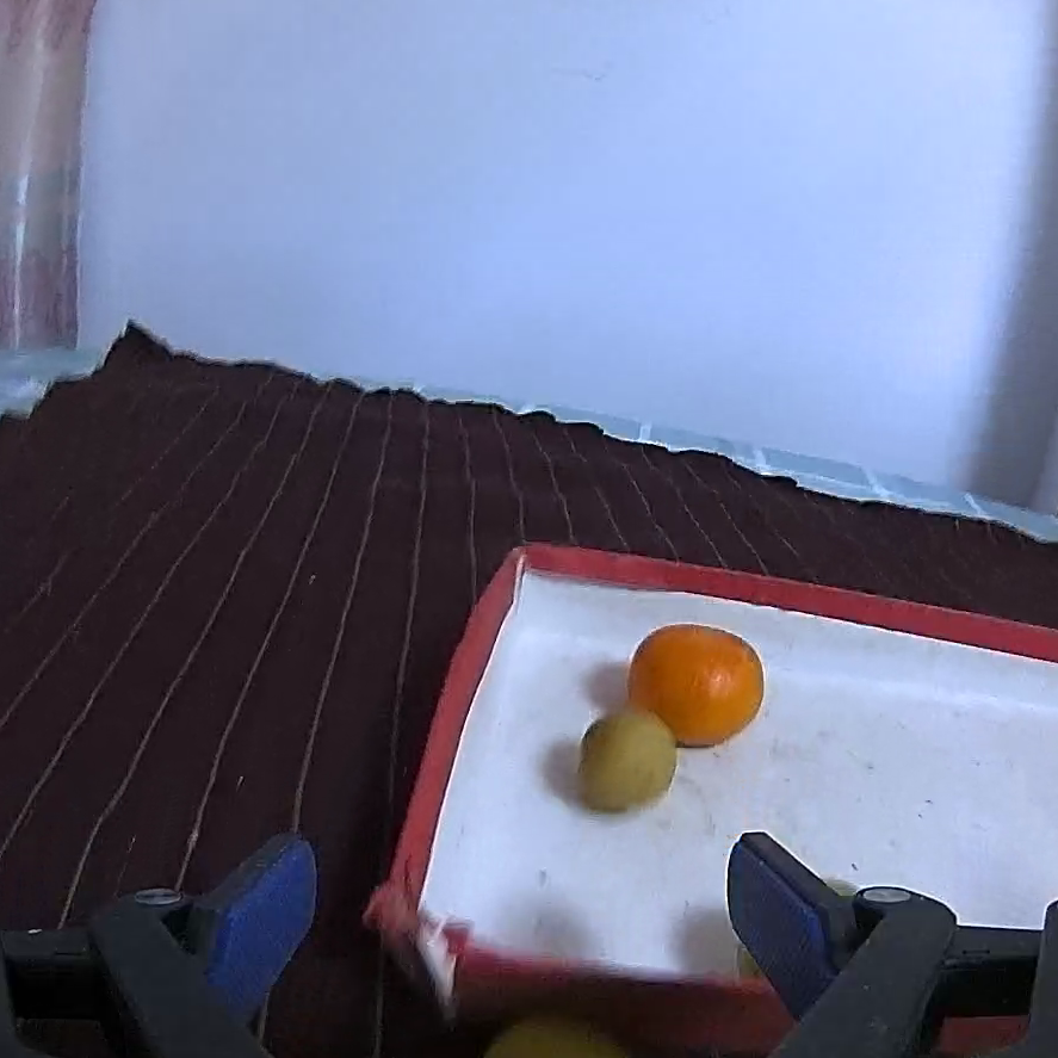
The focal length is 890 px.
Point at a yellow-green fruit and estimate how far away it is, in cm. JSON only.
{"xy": [628, 754], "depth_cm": 24.5}
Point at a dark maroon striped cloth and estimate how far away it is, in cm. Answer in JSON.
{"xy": [164, 630], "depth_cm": 30.4}
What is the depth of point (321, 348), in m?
0.993
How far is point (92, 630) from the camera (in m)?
0.296
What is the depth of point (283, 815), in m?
0.228
